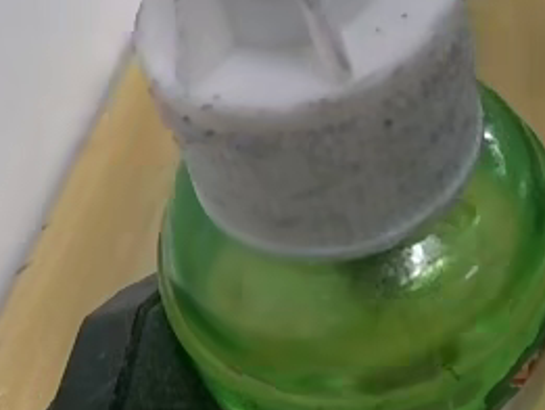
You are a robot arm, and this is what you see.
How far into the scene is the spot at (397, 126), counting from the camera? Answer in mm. 61 millimetres
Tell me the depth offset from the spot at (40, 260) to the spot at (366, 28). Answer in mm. -255 millimetres
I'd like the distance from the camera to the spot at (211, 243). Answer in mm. 75 millimetres
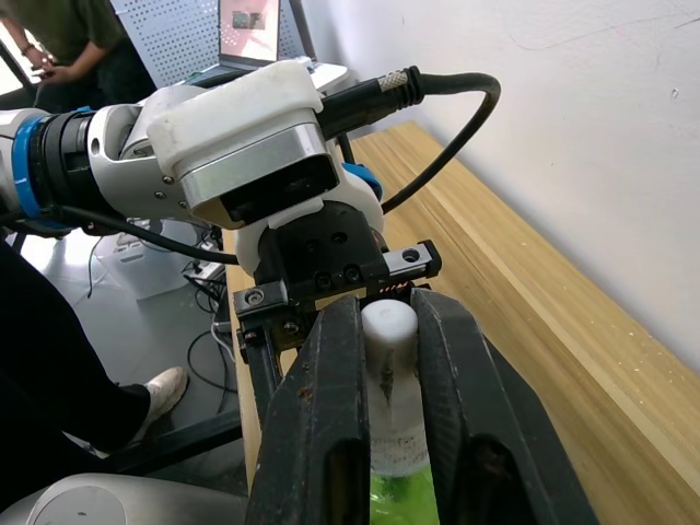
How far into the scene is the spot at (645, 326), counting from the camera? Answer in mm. 325 millimetres
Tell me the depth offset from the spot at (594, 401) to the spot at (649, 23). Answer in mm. -52 millimetres
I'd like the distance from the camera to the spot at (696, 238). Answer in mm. 256 millimetres
